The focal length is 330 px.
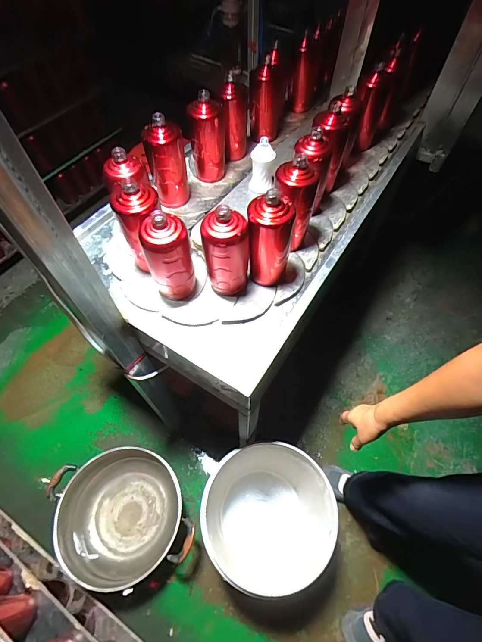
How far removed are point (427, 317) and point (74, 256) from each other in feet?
4.944

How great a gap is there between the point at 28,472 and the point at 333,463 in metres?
1.087

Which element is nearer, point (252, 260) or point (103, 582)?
point (252, 260)

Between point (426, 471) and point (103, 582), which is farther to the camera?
point (426, 471)

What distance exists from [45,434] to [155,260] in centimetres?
104.4

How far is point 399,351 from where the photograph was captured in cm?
140.3

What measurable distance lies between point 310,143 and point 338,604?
1.209 m

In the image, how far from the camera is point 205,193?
0.873 meters

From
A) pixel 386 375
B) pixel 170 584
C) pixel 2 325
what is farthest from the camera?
pixel 2 325

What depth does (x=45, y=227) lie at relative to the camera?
40.2cm

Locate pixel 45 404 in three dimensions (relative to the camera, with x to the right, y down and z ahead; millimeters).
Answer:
(-771, 332, 1307)

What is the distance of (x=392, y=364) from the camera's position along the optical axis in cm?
136.4

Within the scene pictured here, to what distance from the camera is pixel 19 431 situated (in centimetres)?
125.3

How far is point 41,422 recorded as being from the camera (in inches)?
50.17

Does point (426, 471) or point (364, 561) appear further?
point (426, 471)

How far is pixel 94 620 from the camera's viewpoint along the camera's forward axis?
0.858 meters

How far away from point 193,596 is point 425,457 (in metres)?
0.880

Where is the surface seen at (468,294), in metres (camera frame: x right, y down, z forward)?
(1.103, -0.130, 1.600)

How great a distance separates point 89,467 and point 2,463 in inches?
18.76

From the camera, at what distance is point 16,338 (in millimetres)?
1432

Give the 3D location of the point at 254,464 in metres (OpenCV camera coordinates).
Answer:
(0.045, 0.474, 1.093)

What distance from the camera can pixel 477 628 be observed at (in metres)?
0.552

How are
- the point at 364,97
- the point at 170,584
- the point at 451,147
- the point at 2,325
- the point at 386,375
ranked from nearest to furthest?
the point at 364,97 < the point at 170,584 < the point at 451,147 < the point at 386,375 < the point at 2,325
